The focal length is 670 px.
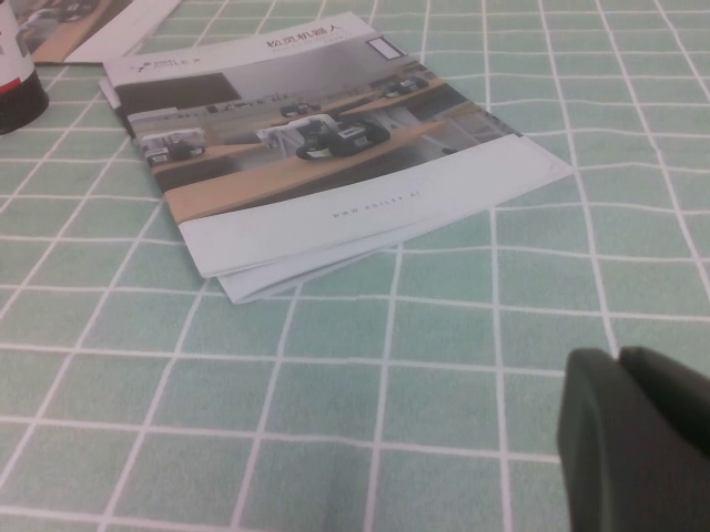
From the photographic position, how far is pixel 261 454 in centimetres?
26.2

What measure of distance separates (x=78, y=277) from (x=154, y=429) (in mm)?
115

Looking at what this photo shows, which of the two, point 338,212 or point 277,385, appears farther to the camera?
point 338,212

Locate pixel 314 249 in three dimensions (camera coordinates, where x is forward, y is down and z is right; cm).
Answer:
(34.6, -1.2, -1.6)

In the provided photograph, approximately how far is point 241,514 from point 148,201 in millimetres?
217

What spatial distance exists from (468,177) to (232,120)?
16.8 centimetres

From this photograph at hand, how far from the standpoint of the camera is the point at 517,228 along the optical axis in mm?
353

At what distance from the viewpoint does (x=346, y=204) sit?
37.5 cm

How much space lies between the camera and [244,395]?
0.934ft

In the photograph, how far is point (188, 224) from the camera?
36.2 cm

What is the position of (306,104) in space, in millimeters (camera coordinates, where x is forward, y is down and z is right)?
(466, -118, -27)

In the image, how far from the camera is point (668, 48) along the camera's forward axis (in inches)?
19.68

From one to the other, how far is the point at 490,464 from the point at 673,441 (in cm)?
18.1

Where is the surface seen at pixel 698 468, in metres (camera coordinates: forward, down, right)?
(0.072, 0.021, 0.037)

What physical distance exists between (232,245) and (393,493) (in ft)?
0.523

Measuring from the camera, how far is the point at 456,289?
32.3cm

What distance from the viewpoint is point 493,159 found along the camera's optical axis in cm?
40.3

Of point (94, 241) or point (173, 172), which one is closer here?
point (94, 241)

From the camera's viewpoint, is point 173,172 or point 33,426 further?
point 173,172

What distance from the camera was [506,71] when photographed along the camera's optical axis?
1.604 ft

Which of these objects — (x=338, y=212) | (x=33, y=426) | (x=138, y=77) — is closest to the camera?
(x=33, y=426)

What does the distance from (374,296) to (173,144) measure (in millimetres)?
188

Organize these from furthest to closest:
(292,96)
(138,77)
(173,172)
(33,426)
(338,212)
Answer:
(138,77), (292,96), (173,172), (338,212), (33,426)
